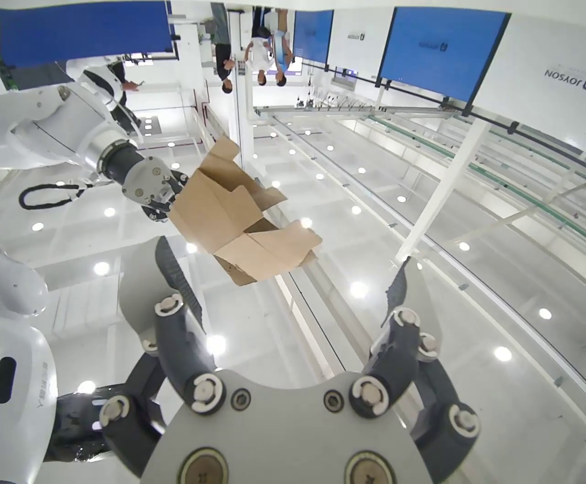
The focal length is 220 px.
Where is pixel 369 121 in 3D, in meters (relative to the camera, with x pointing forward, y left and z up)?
(5.939, -2.339, 3.495)

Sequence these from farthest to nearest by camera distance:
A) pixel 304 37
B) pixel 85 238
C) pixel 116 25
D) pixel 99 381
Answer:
pixel 85 238
pixel 304 37
pixel 99 381
pixel 116 25

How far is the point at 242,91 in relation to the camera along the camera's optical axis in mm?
5362

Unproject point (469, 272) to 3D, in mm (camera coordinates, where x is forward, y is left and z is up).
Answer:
(3627, -3154, -424)

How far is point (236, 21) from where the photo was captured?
4.551m

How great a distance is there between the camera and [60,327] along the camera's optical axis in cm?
386.2

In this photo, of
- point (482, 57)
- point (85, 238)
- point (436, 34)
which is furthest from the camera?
point (85, 238)

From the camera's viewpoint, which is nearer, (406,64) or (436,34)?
(436,34)

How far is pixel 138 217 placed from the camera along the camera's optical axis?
5.507 metres

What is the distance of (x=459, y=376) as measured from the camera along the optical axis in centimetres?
320.3

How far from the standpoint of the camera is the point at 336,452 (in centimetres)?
4.9

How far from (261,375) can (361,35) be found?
5.459 m

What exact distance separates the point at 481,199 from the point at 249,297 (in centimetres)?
525.0

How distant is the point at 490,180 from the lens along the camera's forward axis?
13.283 feet

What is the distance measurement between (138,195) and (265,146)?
742.7 centimetres

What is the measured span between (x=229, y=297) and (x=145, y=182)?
445.0cm

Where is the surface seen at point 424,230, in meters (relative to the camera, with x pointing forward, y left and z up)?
(3.691, -2.387, 0.289)

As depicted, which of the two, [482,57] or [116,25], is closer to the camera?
[116,25]

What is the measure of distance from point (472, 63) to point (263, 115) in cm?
523.9

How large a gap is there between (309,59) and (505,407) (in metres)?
6.695

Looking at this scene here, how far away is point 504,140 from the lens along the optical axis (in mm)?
3718

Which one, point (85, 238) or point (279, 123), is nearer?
point (85, 238)

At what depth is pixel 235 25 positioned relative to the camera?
15.119 feet
